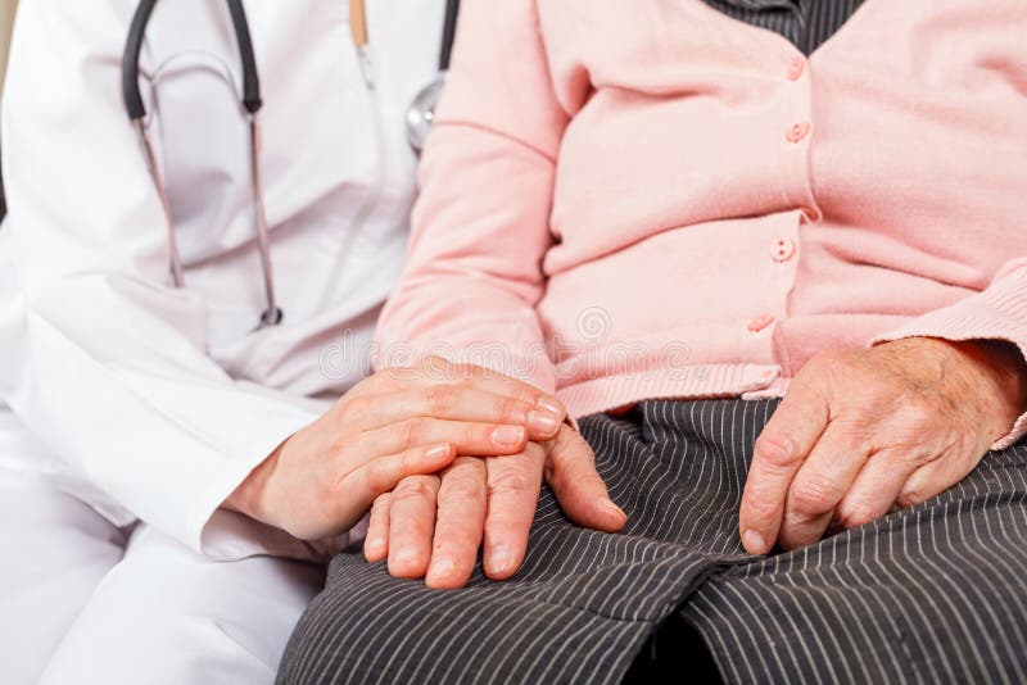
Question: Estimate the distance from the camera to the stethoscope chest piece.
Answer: 898 mm.

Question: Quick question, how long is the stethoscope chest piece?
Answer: 44 mm.

